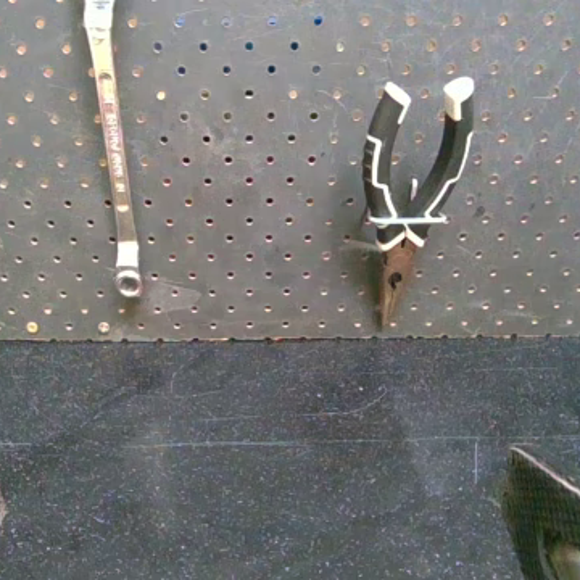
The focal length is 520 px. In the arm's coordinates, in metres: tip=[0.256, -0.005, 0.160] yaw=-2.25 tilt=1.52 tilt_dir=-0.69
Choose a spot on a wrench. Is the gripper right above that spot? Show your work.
Wrench: pixel (110, 145)
Where the gripper would land: below the image
Error right in the image ~ -0.090 m
Error up in the image ~ 0.239 m
Image right, in the arm's axes = (cos(yaw), sin(yaw)) = (cos(-2.25), sin(-2.25)) = (-0.628, -0.778)
Image up, in the arm's axes = (-sin(yaw), cos(yaw)) = (0.778, -0.628)
Move = error right * image right + error up * image up = -0.090 * (-0.628, -0.778) + 0.239 * (0.778, -0.628) = (0.242, -0.080) m
Goal = tip + move = (0.256, -0.005) + (0.242, -0.080) = (0.498, -0.085) m
Length of the move = sqrt(0.242**2 + (-0.080)**2) = 0.255 m
Lined up (within 0.02 m)? 0.255 >= 0.02, so no
